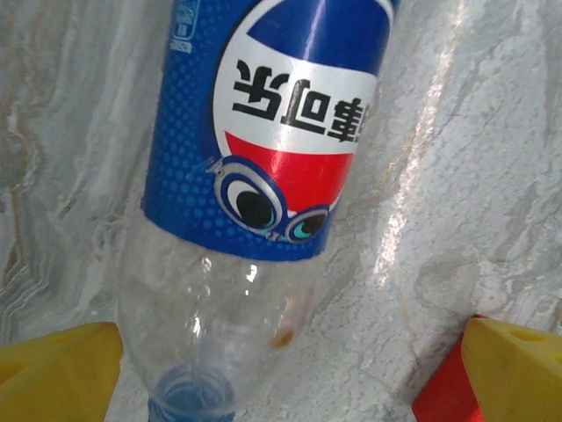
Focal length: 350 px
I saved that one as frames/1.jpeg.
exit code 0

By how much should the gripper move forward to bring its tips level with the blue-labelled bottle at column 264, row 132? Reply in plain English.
Looks like 5 mm.

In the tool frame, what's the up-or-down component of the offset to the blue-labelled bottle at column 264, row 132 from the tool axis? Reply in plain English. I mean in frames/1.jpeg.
That's 55 mm up, gripper frame.

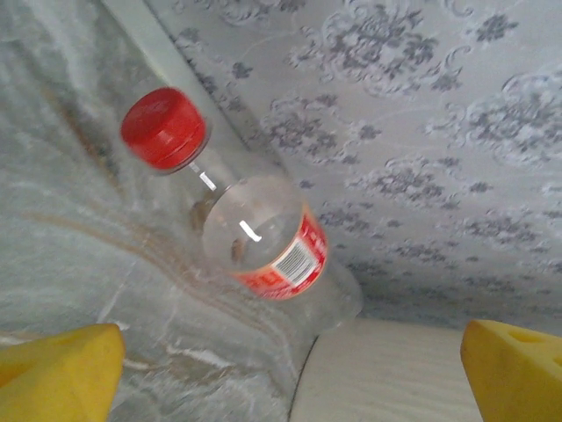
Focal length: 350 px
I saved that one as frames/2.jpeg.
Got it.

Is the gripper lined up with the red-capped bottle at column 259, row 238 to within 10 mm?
No.

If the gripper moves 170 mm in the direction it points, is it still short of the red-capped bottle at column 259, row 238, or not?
No.

